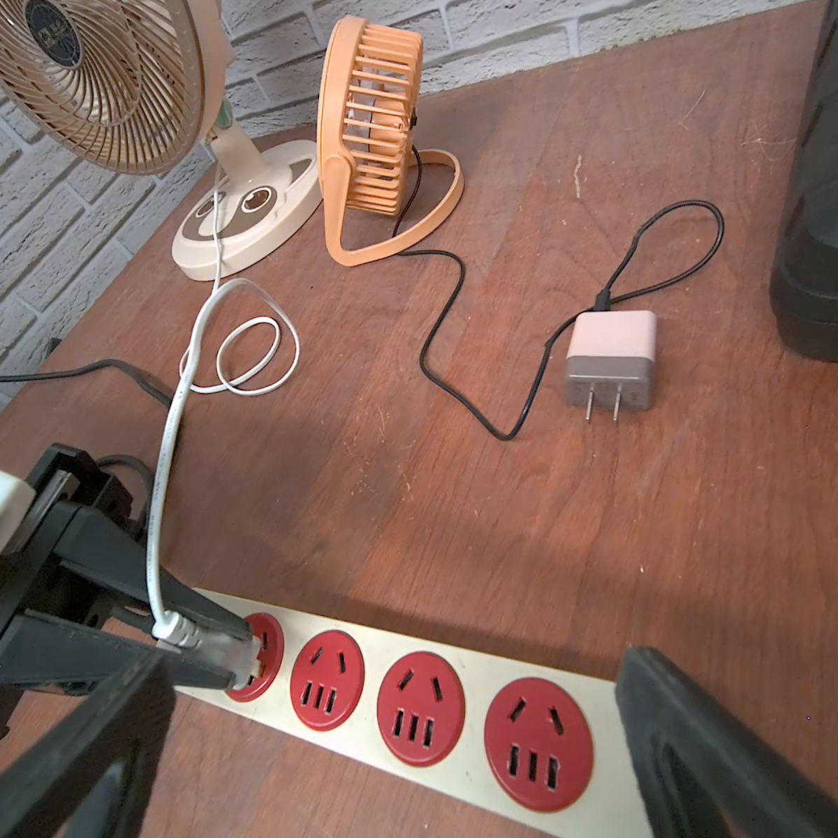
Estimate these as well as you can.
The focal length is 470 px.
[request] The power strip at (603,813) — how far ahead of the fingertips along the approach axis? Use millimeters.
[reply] Roughly 16 mm ahead of the tips.
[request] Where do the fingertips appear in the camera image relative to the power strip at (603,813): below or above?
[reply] In the camera image, the fingertips are above the power strip at (603,813).
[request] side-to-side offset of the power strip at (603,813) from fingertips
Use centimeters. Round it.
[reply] 6 cm right, more or less.
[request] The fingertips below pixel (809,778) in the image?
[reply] No.
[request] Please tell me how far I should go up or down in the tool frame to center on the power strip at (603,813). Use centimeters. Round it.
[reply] Move the gripper 8 cm down.
